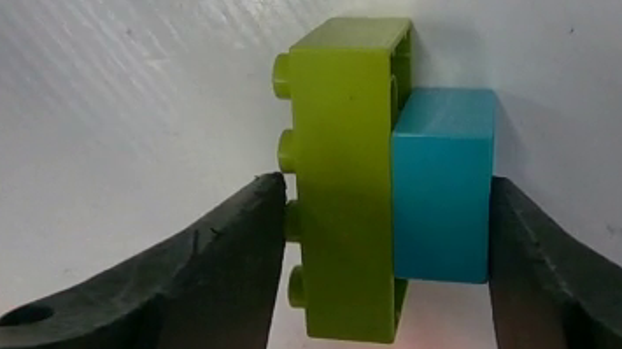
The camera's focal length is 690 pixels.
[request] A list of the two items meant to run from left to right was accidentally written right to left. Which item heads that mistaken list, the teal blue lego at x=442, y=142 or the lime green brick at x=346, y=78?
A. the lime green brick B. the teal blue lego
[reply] B
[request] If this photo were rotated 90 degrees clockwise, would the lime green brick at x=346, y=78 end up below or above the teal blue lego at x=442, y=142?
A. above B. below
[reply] A
